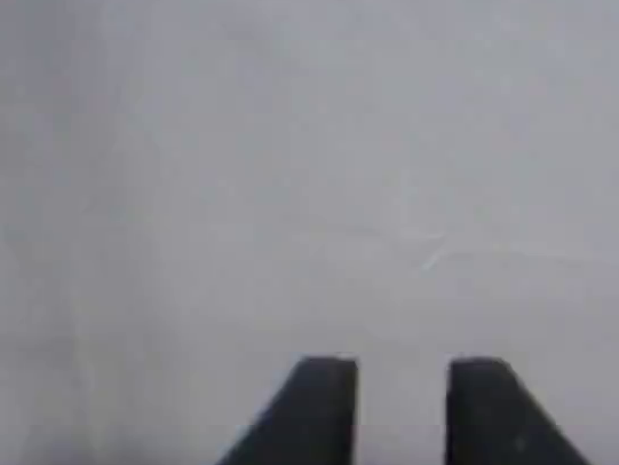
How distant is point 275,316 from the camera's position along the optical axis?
813mm

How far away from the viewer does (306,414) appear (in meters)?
0.099

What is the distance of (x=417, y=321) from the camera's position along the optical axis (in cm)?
77.4

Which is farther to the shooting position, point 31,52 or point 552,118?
point 31,52

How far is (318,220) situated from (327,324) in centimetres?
8.3

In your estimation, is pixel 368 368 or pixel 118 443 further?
pixel 118 443

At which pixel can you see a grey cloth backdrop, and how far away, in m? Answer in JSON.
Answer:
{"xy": [382, 108], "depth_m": 0.747}

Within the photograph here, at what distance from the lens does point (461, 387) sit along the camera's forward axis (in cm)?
10.6

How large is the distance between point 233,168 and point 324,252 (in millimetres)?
96

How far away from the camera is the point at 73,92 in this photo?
822 mm

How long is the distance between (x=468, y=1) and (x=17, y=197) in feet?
1.331

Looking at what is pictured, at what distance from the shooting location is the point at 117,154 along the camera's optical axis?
826 mm

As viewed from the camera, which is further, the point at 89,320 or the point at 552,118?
the point at 89,320

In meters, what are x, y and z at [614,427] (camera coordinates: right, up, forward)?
(0.222, -0.142, 0.736)

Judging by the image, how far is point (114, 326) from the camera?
0.865 metres

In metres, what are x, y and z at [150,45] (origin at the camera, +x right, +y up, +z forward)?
(-0.121, 0.144, 0.793)

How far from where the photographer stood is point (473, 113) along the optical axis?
2.382 feet

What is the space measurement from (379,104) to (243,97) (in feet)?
0.351
